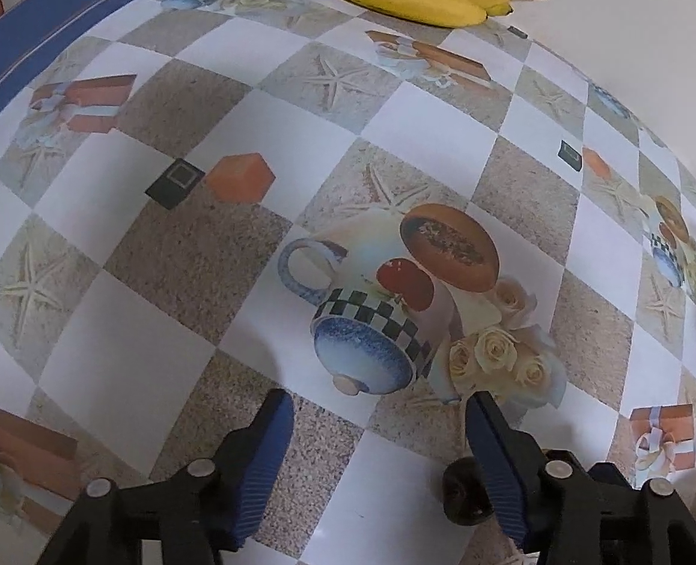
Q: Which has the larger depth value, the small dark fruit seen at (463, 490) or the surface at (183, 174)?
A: the surface at (183, 174)
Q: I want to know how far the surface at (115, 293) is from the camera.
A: 13.4 centimetres
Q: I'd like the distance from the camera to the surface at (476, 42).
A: 24.4 centimetres
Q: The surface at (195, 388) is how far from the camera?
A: 12.9 centimetres
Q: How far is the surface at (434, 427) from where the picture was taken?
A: 13.9 centimetres
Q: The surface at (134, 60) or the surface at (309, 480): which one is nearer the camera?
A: the surface at (309, 480)
